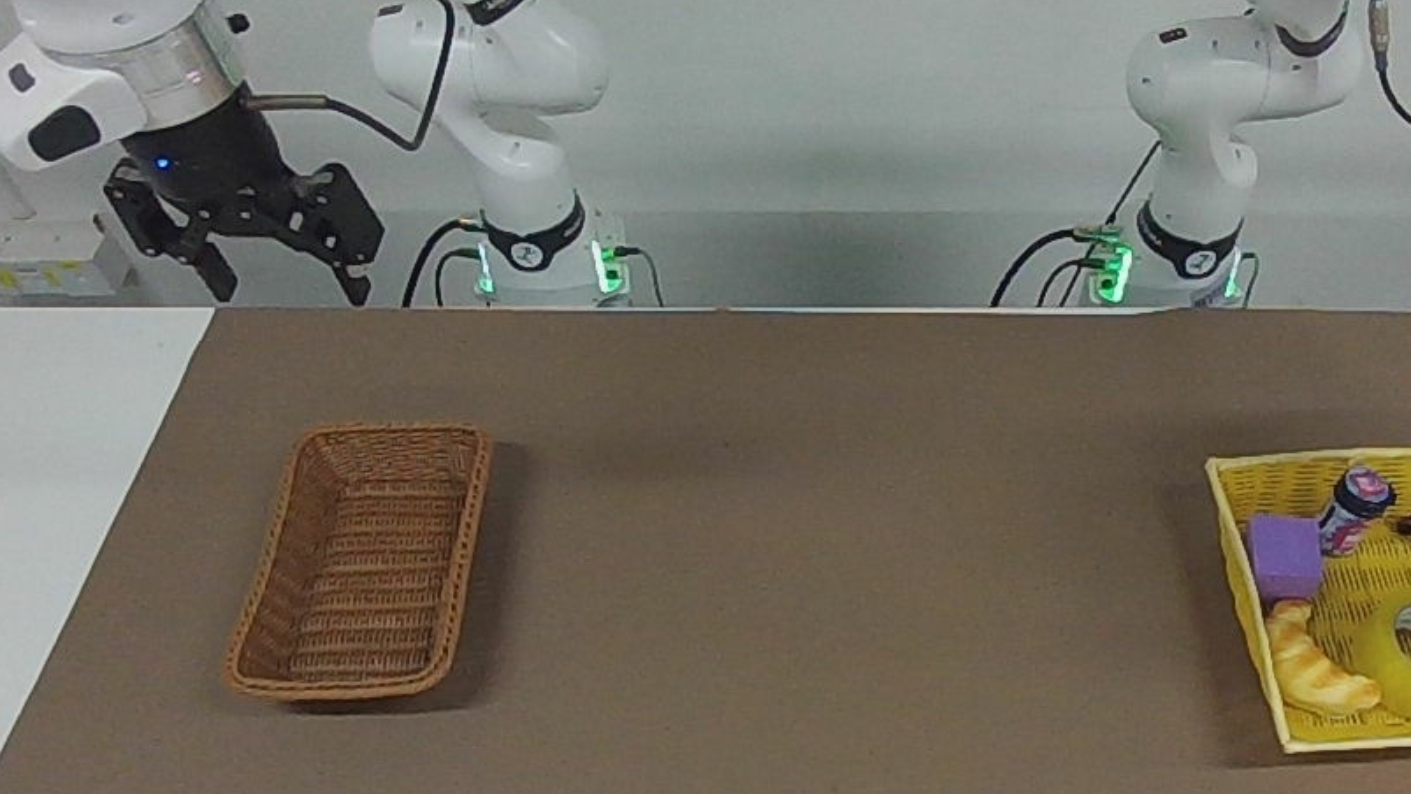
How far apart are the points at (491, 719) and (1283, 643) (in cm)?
69.5
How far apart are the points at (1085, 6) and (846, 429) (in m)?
0.896
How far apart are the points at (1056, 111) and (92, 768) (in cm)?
156.4
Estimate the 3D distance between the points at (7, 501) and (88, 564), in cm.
13.4
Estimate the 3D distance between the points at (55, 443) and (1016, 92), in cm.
139.4
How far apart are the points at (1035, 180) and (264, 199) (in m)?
1.457
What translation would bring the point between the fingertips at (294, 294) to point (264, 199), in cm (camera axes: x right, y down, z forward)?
2.7, -3.9, -8.8
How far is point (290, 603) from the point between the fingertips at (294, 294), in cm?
36.4
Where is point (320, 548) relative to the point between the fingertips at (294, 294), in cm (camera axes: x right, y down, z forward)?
-12.2, 18.2, 29.2
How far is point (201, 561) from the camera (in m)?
1.035
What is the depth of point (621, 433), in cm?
113.6
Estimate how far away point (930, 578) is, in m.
1.038
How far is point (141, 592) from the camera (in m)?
1.013
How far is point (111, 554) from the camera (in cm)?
103.7
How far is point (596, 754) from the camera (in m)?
0.926
